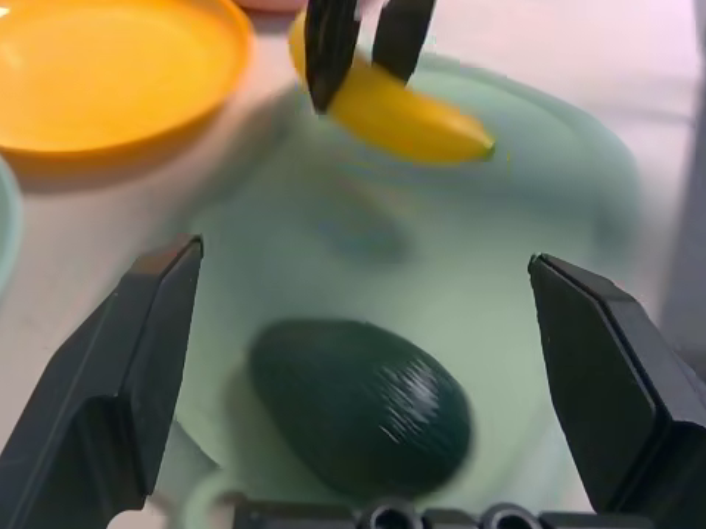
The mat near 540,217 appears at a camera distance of 32.3 cm.
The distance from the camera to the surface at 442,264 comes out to 29.8 cm.
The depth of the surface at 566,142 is 36.4 cm.
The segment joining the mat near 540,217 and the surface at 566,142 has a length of 7.1 cm.
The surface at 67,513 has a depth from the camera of 7.2 cm.
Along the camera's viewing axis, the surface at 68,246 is 28.5 cm out.
